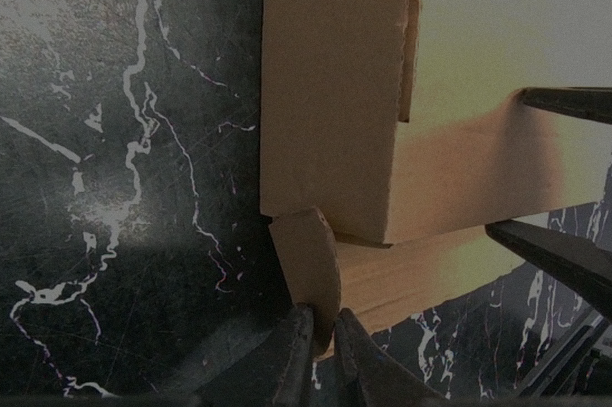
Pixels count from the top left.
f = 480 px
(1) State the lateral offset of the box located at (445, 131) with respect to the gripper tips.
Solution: 3 centimetres to the right
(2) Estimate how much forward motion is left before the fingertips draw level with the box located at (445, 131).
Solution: 3 centimetres
